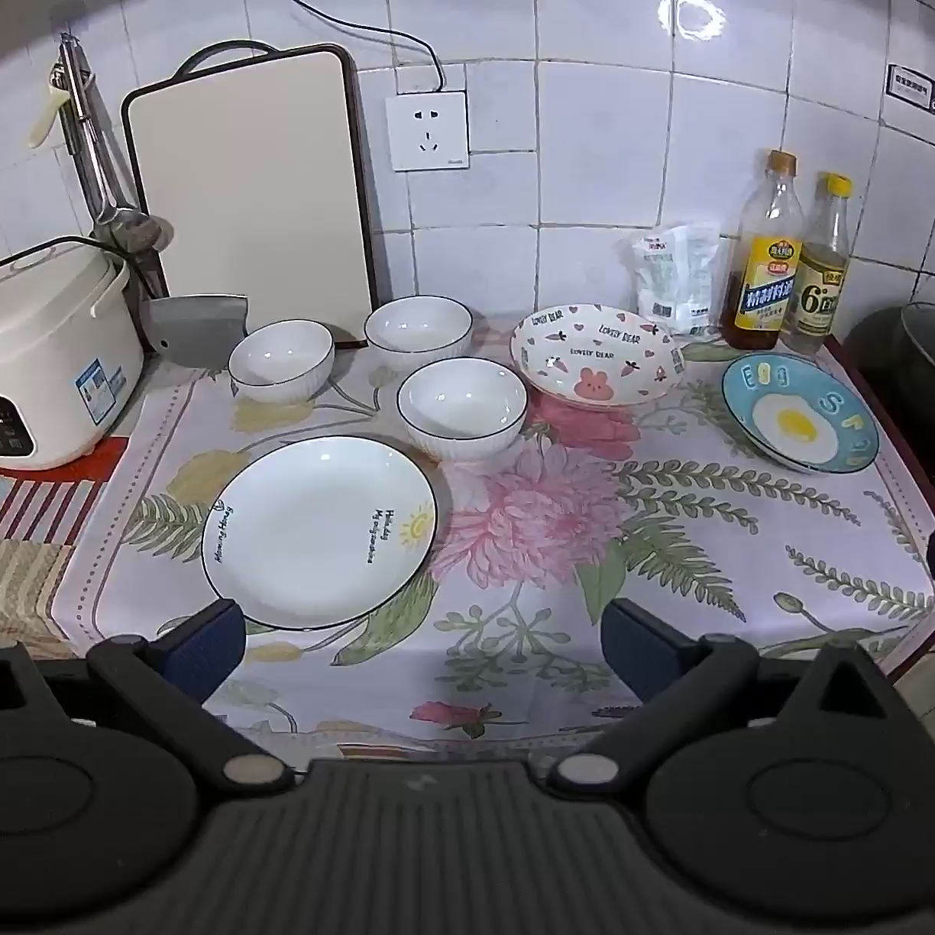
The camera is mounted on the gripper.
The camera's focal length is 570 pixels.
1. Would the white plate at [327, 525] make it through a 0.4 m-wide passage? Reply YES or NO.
YES
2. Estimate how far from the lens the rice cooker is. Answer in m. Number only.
0.480
